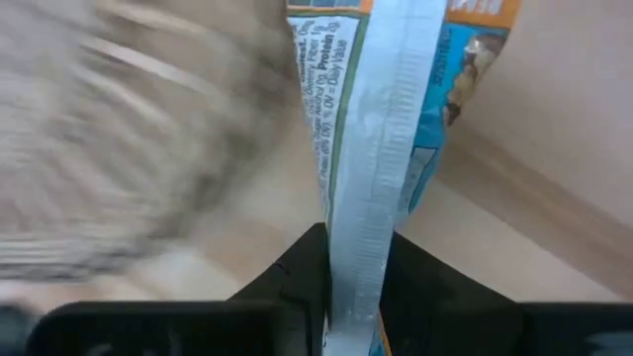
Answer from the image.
Estimate the camera's range to the point at (617,205). Tell me briefly.
Estimated at 10.1 cm.

What depth would a depth sensor at the camera report for the point at (153,131)? Tell me briefly.
Looks like 12.8 cm.

how far away is the blue-and-orange granola bar at (381,109) from the point at (563,178)
Answer in a sentence.
I get 7.6 cm.

